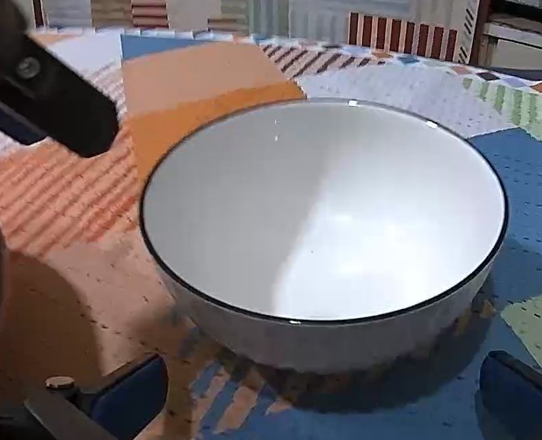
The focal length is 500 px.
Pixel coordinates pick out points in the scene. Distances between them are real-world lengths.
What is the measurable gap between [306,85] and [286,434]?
265 millimetres

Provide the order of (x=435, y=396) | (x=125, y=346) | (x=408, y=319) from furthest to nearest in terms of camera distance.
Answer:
1. (x=125, y=346)
2. (x=435, y=396)
3. (x=408, y=319)

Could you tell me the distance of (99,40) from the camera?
493mm

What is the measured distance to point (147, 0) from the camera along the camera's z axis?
1.310 metres

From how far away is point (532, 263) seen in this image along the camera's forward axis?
0.676ft

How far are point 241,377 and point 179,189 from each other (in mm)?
70

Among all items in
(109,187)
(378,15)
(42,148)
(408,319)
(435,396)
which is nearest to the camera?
(408,319)

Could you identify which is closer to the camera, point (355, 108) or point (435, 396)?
point (435, 396)

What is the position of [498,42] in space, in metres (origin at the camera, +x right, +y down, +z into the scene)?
(0.494, -0.401, 0.993)

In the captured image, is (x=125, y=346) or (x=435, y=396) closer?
(x=435, y=396)

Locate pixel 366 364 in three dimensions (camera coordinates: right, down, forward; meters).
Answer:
(0.026, 0.040, 0.134)

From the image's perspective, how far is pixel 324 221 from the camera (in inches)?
8.35

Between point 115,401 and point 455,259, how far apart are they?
0.116 m

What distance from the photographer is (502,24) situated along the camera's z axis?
967 millimetres

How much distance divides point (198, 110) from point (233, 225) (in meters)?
0.163

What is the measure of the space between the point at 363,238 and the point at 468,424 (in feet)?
0.281

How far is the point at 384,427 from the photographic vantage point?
0.503 feet

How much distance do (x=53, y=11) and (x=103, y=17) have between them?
0.784ft

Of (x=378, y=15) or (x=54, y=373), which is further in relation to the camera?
(x=378, y=15)

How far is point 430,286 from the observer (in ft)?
0.564

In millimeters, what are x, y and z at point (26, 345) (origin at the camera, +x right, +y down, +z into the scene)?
(-102, 50, 188)

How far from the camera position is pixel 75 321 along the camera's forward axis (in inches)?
7.80

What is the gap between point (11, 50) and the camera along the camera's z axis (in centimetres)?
9.7
